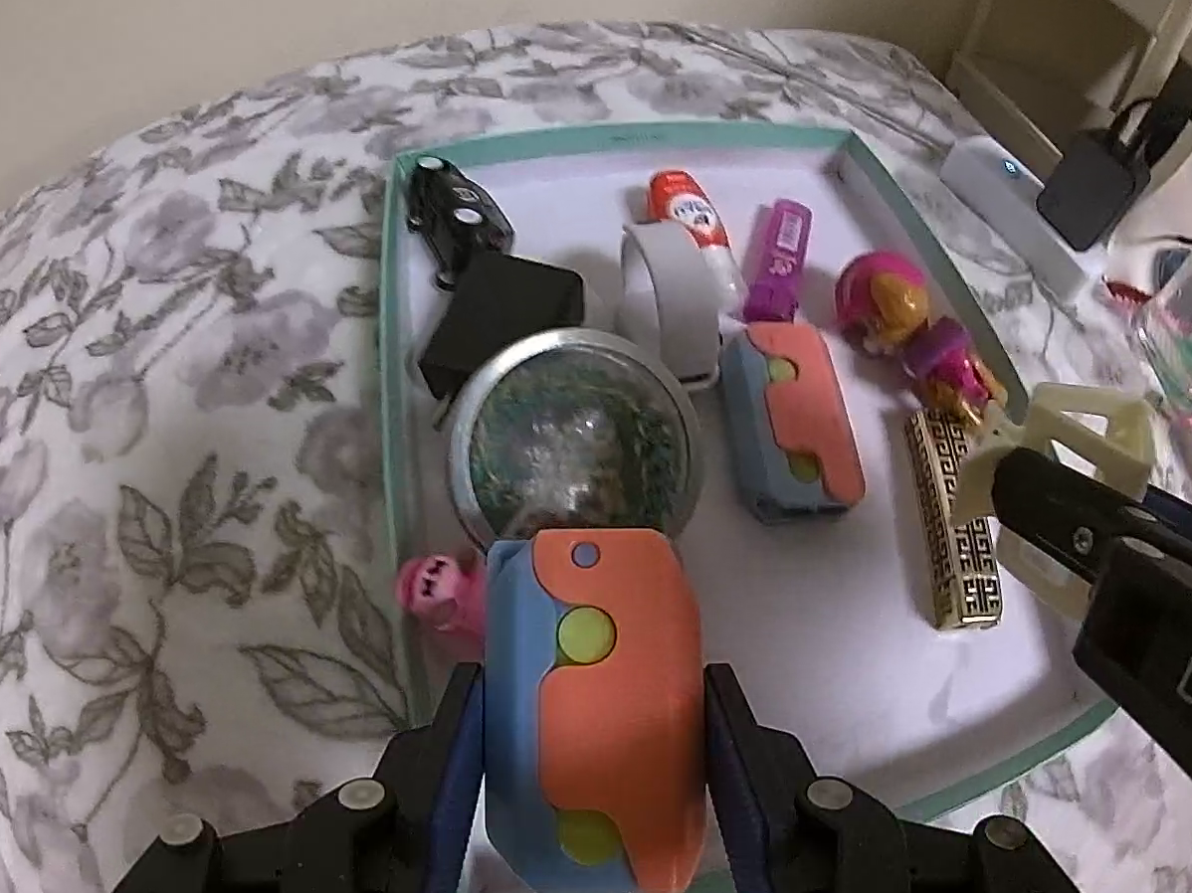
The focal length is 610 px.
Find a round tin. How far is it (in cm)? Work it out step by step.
Location: (576, 448)
Endpoints: (449, 443), (698, 427)
Size in pixels = √((698 − 449)² + (443 − 427)²) = 250 px
True size ≈ 6.7 cm
Depth = focal length × true size / size in pixels = 610 × 6.7 / 250 = 16.3 cm
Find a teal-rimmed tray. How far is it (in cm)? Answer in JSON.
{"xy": [1029, 765], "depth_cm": 14.0}
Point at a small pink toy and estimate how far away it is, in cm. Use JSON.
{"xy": [436, 588], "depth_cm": 14.6}
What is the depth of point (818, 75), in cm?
32.7
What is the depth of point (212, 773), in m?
0.164
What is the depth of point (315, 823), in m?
0.068
